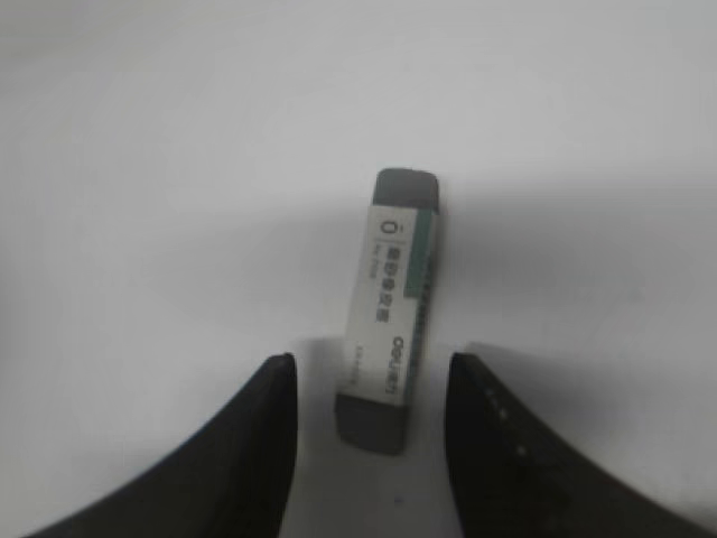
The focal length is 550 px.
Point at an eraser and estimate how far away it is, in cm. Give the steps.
Location: (387, 314)
Endpoints: (364, 448), (414, 170)
Span in the image = √((414 − 364)² + (448 − 170)²) = 282 px
Real span ≈ 6.4 cm
Depth = focal length × real span ÷ span in the image = 550 × 6.4 ÷ 282 = 12.5 cm
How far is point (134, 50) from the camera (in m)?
0.173
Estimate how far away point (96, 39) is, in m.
0.178
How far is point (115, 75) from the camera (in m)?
0.173
